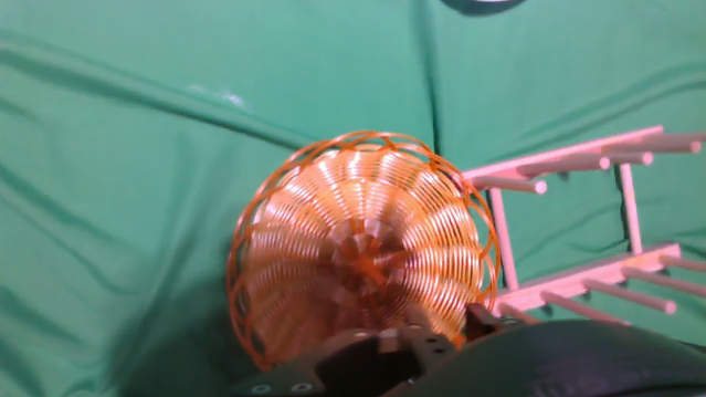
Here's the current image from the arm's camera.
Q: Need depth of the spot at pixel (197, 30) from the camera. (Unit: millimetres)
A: approximately 376 mm
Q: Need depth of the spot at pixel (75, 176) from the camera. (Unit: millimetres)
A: approximately 365 mm
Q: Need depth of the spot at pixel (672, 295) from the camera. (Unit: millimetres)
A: approximately 493 mm
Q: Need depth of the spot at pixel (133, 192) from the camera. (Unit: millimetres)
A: approximately 375 mm
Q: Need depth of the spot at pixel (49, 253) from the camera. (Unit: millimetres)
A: approximately 364 mm
